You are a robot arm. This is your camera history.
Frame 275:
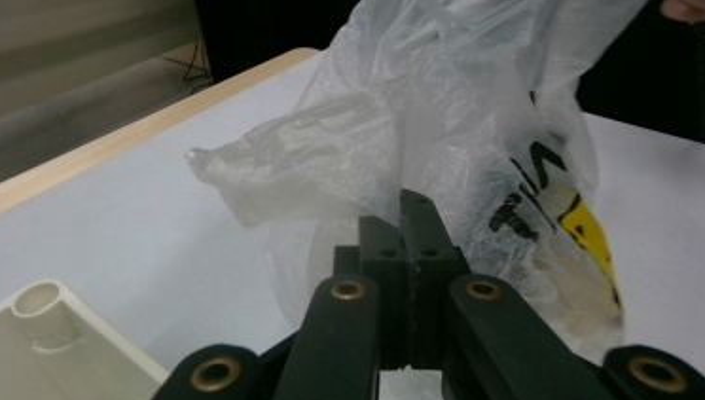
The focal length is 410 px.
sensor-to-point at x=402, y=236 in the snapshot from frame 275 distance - 0.1 meters.
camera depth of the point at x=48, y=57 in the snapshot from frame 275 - 1.3 meters.
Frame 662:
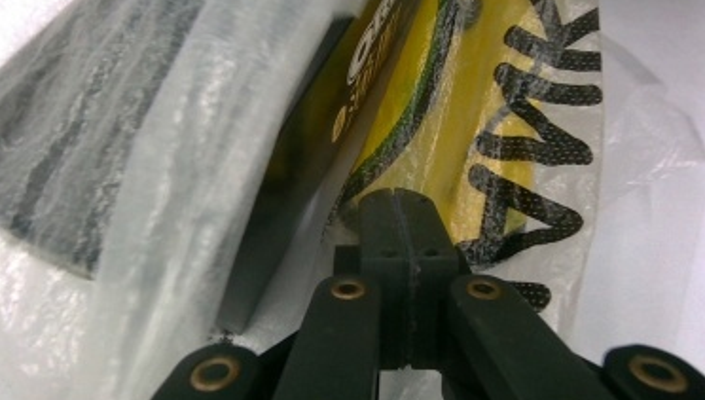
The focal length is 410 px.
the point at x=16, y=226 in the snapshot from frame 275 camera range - 0.3 meters.
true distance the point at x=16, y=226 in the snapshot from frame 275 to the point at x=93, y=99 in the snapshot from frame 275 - 1.7 meters.
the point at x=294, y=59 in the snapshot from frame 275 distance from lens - 0.6 meters.
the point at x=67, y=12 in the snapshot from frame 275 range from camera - 1.3 meters.
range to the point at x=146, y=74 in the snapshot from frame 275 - 1.9 meters.
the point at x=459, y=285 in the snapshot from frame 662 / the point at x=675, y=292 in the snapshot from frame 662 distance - 0.1 meters.
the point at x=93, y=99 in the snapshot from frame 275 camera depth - 1.7 meters.
